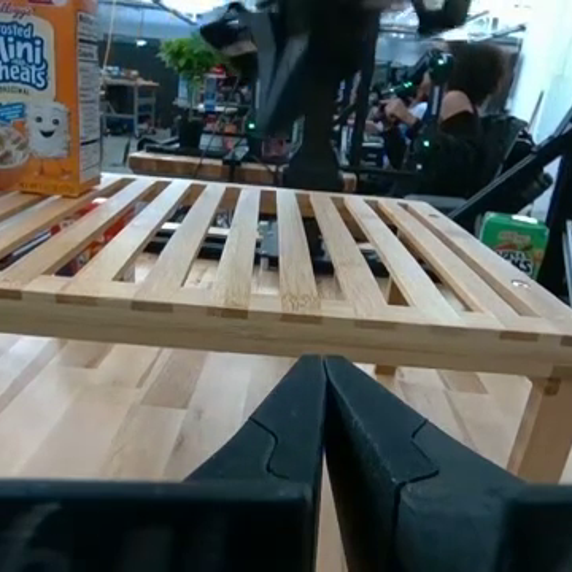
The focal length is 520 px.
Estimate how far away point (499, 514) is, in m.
0.039
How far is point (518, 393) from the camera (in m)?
0.479
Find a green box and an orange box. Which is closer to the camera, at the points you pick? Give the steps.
Green box: at (515, 235), depth ≈ 63.2 cm
Orange box: at (24, 64), depth ≈ 29.3 cm
Depths: 29.3 < 63.2
Closer: orange box
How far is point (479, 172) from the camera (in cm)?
189.3
